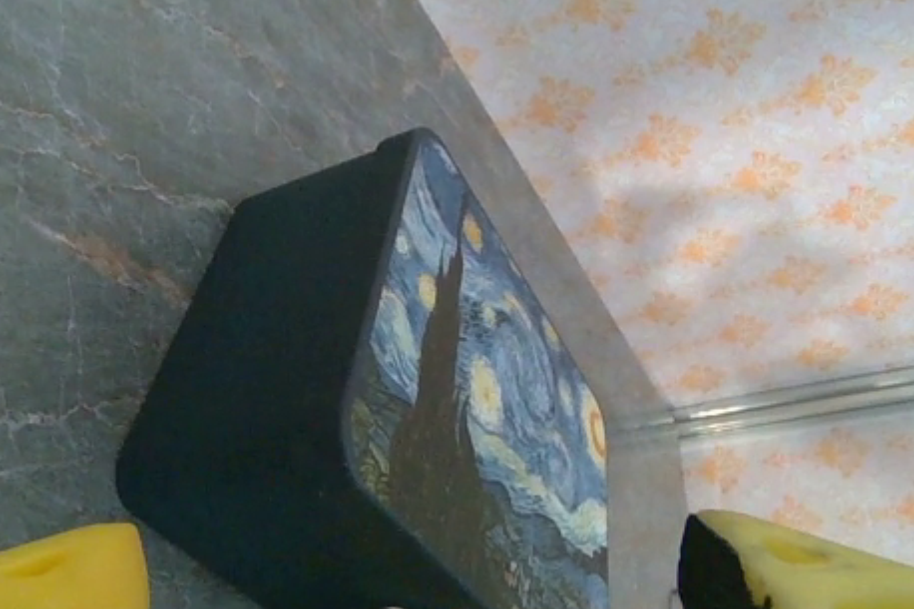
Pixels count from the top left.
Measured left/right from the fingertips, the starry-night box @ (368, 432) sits 1.2 cm to the left.
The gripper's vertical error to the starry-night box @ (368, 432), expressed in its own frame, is 3.9 cm down.
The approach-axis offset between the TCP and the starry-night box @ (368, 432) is 7.4 cm.
